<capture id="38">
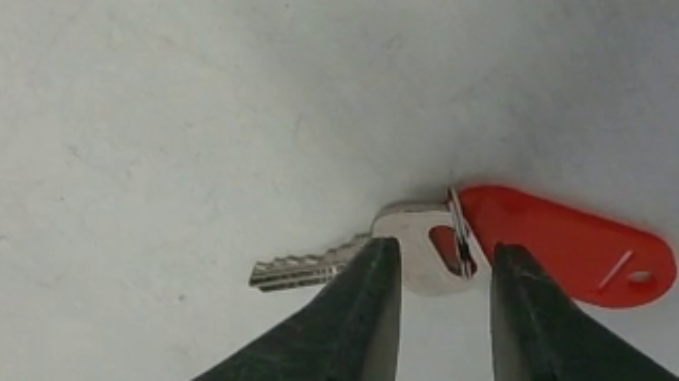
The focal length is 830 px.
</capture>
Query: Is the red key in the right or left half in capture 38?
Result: Right.
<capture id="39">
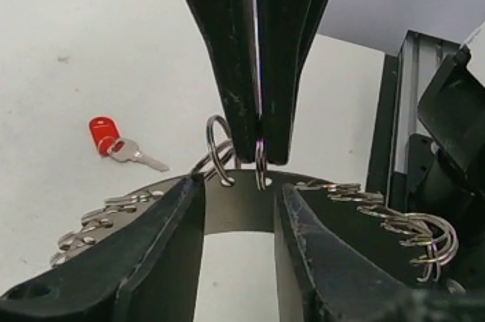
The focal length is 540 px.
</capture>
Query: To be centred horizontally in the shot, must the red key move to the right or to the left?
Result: Right.
